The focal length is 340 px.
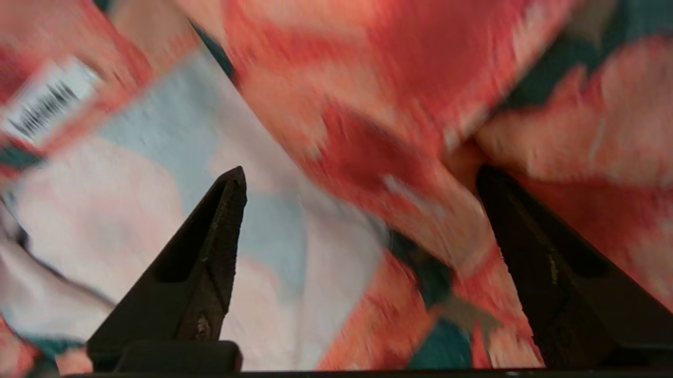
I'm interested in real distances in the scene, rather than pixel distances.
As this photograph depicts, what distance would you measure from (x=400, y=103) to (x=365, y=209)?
4.2 cm

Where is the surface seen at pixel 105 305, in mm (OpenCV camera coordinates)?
(-134, 66, 190)

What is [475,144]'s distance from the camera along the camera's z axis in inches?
3.93

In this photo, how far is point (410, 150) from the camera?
0.316 ft

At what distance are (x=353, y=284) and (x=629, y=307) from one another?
8.6cm

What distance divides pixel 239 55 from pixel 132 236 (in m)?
0.111

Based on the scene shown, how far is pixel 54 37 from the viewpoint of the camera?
0.426 ft

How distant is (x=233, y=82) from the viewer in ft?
0.413

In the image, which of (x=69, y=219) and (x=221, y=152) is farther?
(x=69, y=219)

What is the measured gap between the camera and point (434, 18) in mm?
81

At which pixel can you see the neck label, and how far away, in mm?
[44, 107], 149 mm

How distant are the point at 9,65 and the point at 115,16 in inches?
2.19

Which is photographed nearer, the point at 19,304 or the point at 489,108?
the point at 489,108

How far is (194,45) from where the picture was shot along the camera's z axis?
13.0 cm

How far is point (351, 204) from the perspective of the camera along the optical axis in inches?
4.81

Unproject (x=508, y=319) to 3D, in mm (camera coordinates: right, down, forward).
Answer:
(61, 47, 119)

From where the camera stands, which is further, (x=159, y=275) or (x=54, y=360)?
(x=54, y=360)

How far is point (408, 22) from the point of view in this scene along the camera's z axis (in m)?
0.083
